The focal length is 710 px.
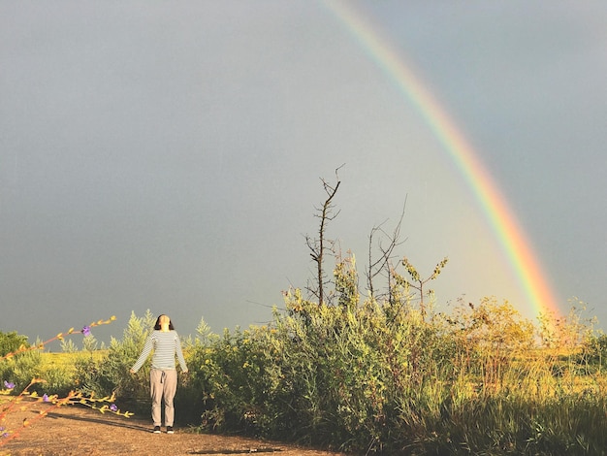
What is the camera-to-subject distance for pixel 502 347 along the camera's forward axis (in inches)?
493

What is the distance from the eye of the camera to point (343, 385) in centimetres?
1002

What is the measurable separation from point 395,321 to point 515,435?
3162mm

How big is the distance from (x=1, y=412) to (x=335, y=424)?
557cm

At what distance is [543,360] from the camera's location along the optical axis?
1095 cm

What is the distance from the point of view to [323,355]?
36.2 ft

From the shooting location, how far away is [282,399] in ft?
36.2

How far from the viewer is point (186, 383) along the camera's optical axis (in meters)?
14.7

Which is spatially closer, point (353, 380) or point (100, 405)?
point (353, 380)

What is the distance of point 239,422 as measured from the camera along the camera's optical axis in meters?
11.9

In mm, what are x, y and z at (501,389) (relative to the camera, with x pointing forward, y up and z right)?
(9609, -2187, 2687)

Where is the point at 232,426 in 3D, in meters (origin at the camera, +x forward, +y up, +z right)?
(12.12, -3.39, -1.22)

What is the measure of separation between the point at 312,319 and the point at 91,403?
679cm

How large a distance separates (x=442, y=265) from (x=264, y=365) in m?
4.70

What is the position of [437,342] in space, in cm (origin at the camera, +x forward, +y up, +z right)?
(1160, -188, 220)

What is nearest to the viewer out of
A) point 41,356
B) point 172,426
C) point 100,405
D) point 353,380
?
point 353,380

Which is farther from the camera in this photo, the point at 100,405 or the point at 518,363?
the point at 100,405

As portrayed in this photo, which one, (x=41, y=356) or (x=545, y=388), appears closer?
(x=545, y=388)

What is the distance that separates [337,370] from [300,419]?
1.22m

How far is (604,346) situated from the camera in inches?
910

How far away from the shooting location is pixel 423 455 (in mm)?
8961

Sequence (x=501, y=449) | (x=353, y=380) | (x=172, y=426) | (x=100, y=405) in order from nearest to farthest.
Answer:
(x=501, y=449), (x=353, y=380), (x=172, y=426), (x=100, y=405)

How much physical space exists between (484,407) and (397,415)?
121cm
